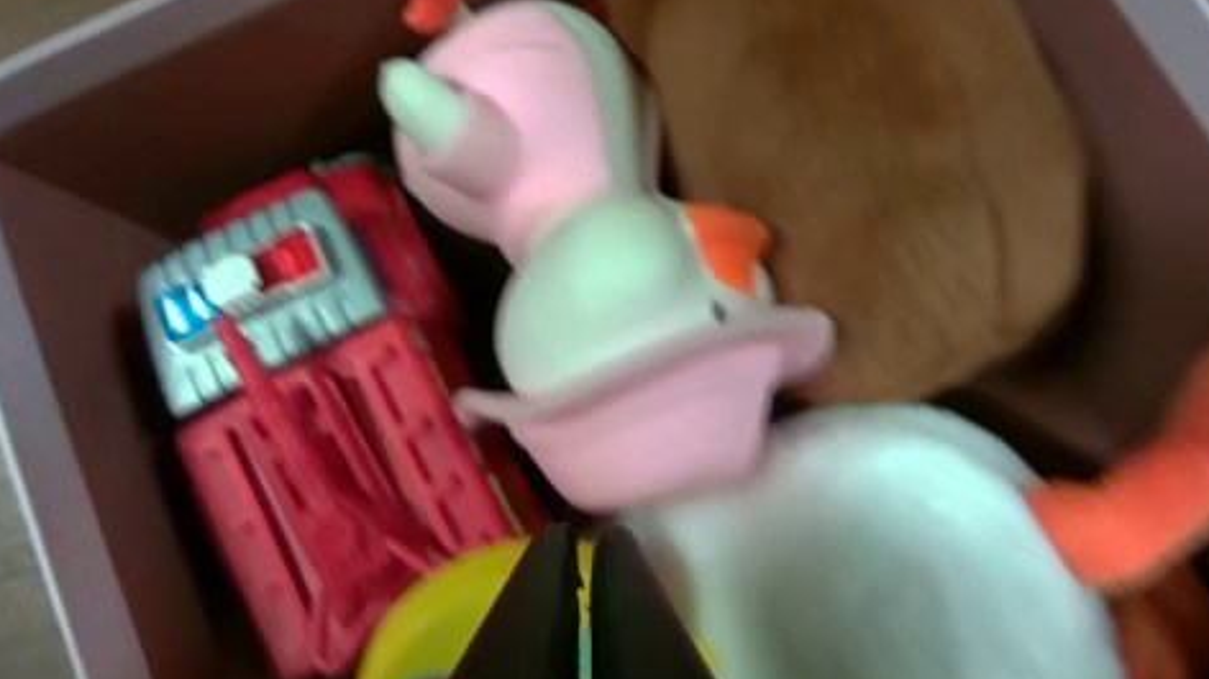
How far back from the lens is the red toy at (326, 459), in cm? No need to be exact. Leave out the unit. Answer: 14
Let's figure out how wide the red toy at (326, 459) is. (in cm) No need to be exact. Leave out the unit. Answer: 5
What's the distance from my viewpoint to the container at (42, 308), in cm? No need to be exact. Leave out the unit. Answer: 14
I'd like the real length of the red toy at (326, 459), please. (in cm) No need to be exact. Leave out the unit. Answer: 8
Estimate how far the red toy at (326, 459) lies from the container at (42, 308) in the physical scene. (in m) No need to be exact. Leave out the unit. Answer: 0.05
